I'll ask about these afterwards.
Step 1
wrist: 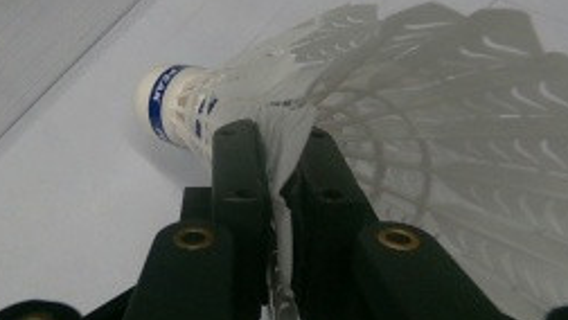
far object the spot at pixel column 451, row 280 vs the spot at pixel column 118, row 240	The spot at pixel column 118, row 240.
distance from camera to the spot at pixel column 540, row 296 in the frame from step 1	110 millimetres.
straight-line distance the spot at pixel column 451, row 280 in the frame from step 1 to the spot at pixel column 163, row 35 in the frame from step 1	159 millimetres.
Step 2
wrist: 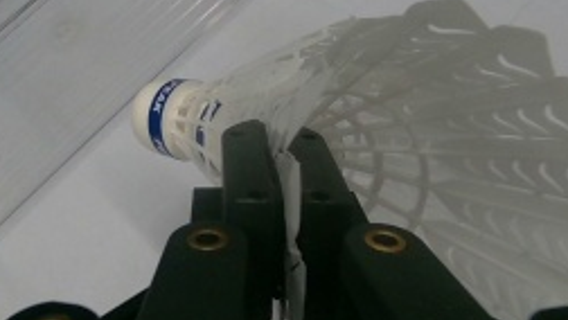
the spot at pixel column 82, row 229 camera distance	208 millimetres.
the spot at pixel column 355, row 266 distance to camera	69 millimetres.
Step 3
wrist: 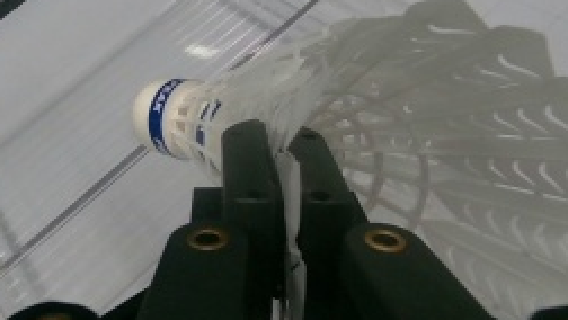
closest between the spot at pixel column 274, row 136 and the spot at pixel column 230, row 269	The spot at pixel column 230, row 269.
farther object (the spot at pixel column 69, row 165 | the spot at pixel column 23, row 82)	The spot at pixel column 23, row 82.
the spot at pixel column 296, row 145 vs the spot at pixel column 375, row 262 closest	The spot at pixel column 375, row 262.
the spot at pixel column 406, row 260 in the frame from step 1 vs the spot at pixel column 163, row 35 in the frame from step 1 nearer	The spot at pixel column 406, row 260 in the frame from step 1.
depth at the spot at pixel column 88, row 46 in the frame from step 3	340 millimetres.
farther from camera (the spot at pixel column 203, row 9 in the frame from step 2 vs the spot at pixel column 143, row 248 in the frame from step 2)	The spot at pixel column 203, row 9 in the frame from step 2.
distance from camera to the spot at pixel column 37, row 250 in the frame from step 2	206 millimetres.
